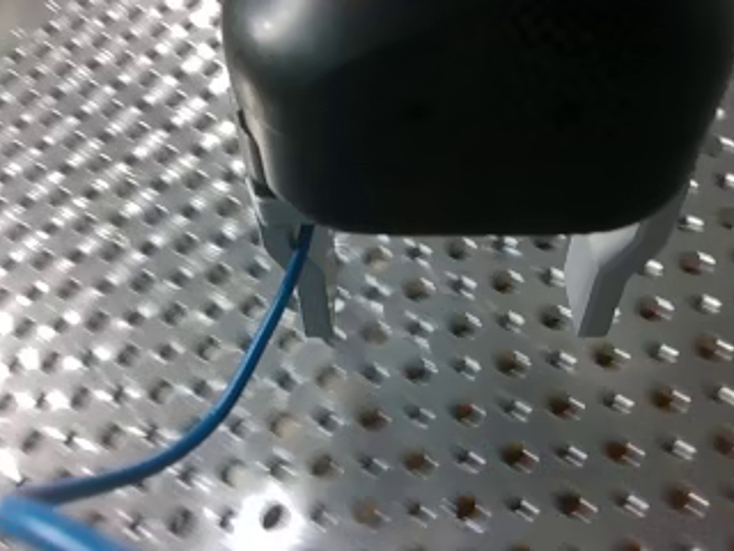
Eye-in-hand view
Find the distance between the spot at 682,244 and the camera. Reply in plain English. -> In this image, the depth of the spot at 682,244 is roughly 212 mm.
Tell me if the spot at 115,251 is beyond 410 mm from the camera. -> no
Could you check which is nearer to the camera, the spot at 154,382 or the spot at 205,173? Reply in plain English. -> In the comparison between the spot at 154,382 and the spot at 205,173, the closer to the camera is the spot at 154,382.
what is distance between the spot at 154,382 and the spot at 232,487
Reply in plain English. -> The spot at 232,487 lies at a distance from the spot at 154,382 of about 47 mm.
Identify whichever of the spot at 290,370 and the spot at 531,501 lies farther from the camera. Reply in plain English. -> Comparing the spot at 290,370 with the spot at 531,501, the object at greater depth is the spot at 290,370.
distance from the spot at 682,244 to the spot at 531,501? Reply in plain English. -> The Euclidean distance from the spot at 682,244 to the spot at 531,501 measures 92 mm.
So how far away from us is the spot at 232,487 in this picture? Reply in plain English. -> The photo places the spot at 232,487 at a depth of 208 mm.
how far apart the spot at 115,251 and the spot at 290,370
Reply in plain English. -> Taking depth into account, the spot at 115,251 and the spot at 290,370 are 88 mm apart.
